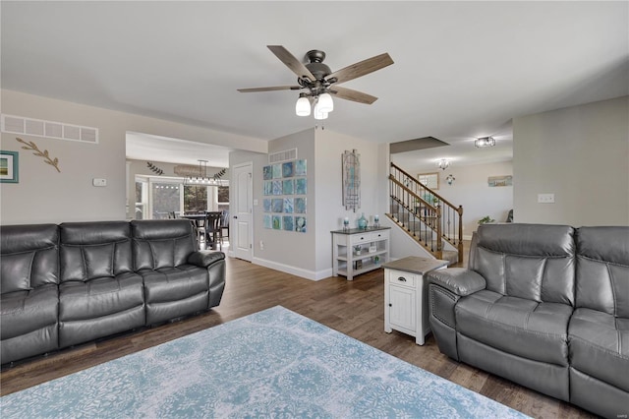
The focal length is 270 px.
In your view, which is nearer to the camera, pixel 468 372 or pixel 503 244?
pixel 468 372

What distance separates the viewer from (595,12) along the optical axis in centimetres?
180

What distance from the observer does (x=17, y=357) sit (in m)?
2.11

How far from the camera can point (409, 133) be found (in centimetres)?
489

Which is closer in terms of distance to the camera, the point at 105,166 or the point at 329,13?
the point at 329,13

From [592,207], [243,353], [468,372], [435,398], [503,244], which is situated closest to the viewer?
[435,398]

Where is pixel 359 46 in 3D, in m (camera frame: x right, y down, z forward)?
(0.35, -1.29, 2.18)

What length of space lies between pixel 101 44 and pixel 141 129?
191cm

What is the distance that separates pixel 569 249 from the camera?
2.11 metres

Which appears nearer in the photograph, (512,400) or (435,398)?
(435,398)

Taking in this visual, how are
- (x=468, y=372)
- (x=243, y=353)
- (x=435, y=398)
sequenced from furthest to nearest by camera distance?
(x=468, y=372) → (x=243, y=353) → (x=435, y=398)

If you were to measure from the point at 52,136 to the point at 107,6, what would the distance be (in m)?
2.41

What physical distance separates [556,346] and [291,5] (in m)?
2.61

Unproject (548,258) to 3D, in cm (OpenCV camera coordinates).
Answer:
(186, 39, 218)

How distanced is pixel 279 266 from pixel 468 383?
3.67 metres

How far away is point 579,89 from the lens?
3029 mm

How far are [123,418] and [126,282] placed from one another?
179 centimetres

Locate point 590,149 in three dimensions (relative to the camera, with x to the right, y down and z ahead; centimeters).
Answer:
(350, -75, 348)

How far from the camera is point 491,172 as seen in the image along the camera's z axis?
823 cm

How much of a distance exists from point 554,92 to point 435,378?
3462mm

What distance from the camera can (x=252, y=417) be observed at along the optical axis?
1.17 meters

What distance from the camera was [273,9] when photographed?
69.5 inches

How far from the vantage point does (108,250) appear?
9.89ft
